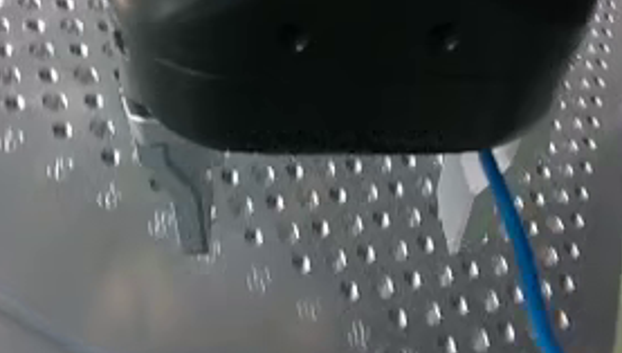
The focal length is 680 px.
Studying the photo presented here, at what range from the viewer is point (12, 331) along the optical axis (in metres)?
0.194

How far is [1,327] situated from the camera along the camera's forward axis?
0.635 feet

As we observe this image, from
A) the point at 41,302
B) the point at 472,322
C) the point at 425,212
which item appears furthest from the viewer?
the point at 425,212

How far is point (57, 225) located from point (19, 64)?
75 millimetres

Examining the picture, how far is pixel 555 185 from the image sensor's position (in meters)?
0.325

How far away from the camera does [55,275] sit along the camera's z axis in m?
0.210

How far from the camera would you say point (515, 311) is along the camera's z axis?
267 millimetres

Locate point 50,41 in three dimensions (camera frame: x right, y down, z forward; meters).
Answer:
(-0.104, -0.054, 0.271)

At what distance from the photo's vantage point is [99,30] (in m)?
0.285

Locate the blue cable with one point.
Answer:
(524,286)

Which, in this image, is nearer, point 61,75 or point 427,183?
point 61,75

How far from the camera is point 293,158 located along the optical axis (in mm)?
278

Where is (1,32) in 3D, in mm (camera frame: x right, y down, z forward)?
(-121, -56, 266)

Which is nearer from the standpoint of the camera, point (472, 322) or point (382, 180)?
point (472, 322)

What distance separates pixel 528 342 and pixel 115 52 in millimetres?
199

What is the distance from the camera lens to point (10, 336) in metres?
0.193

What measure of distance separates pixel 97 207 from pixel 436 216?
13.7 centimetres

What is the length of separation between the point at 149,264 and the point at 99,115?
2.63 inches
